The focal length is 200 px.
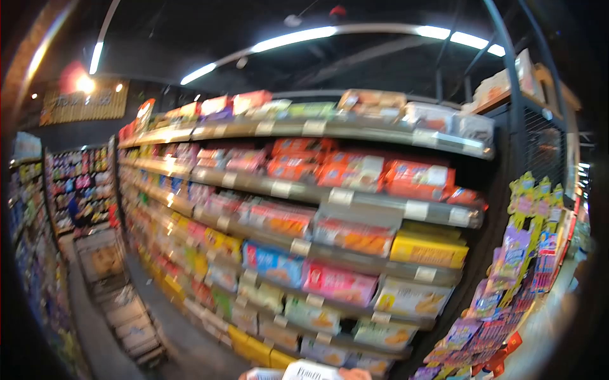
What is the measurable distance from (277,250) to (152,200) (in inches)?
51.23

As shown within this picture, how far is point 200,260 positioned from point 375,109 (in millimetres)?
1176

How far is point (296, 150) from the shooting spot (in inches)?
26.69

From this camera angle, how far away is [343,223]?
0.646 m

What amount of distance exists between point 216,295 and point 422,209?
1.238 m

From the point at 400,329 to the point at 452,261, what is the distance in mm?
366

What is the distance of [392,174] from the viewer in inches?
20.37

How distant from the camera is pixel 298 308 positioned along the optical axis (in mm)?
730

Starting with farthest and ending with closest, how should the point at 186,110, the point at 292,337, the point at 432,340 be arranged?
1. the point at 186,110
2. the point at 292,337
3. the point at 432,340

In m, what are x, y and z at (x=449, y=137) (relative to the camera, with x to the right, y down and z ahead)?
(0.389, -0.151, 0.407)

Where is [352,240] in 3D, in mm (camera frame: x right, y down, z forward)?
(150, 154, 606)

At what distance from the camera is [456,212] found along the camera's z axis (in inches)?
16.69

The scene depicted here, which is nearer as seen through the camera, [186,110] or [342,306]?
[342,306]

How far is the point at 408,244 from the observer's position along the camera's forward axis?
53.0cm

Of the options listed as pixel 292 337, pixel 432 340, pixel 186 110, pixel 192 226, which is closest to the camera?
pixel 432 340

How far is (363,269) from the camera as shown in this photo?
62.1cm

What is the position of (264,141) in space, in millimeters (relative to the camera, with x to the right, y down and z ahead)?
(-196, -247, 890)

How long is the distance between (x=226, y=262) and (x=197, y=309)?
0.890 metres

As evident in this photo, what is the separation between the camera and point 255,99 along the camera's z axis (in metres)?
1.547

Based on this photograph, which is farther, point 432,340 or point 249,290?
point 249,290

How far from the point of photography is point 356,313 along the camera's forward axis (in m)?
0.658

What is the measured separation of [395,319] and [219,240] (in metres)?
0.877

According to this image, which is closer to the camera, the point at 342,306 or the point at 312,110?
the point at 312,110
